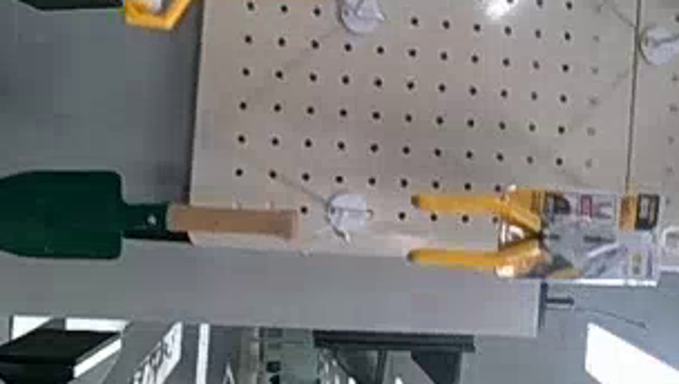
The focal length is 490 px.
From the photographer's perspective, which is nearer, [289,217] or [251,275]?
[289,217]

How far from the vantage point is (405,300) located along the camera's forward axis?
1.520 ft

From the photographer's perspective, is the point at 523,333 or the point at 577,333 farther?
the point at 577,333

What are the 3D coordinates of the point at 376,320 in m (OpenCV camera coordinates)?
(0.035, 0.122, 0.463)

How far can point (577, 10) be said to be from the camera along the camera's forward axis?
0.43 m

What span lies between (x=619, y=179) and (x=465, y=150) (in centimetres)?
15.2

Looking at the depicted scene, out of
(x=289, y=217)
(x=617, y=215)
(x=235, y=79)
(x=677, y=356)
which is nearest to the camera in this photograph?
(x=289, y=217)

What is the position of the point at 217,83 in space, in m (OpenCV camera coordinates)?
(-0.105, -0.094, 0.416)

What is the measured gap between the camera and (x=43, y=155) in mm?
436

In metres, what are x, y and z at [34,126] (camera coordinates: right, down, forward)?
(-0.273, -0.060, 0.435)

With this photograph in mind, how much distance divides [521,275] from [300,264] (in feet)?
0.64

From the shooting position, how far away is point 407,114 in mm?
429

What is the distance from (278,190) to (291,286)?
95 millimetres

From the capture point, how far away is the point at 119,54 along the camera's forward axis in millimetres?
438

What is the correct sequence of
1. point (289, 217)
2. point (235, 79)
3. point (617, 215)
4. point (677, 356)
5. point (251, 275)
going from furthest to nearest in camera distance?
1. point (677, 356)
2. point (251, 275)
3. point (235, 79)
4. point (617, 215)
5. point (289, 217)

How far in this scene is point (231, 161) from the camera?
41.9 centimetres

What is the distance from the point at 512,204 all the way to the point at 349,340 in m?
1.98

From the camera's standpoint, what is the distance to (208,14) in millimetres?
413

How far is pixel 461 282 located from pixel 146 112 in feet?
1.10

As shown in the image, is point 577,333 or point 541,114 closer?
point 541,114

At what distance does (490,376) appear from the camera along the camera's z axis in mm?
2576

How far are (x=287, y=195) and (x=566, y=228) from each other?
22.5 centimetres

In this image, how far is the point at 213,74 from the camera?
415mm
